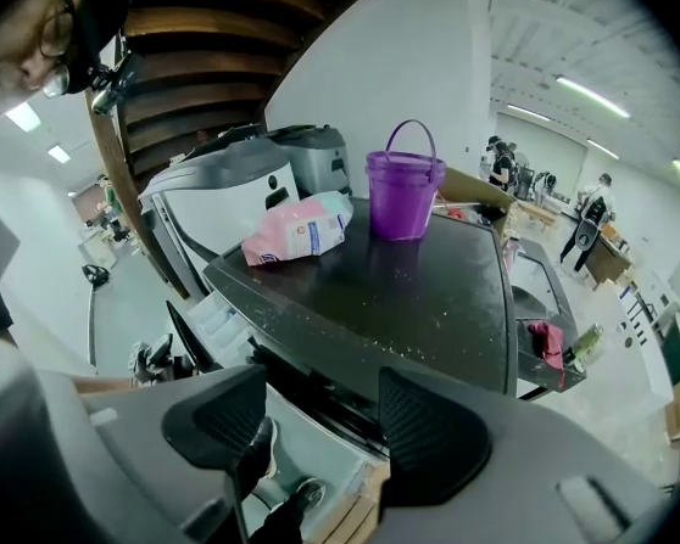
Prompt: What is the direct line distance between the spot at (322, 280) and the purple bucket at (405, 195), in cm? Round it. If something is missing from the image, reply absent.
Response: 23 cm.

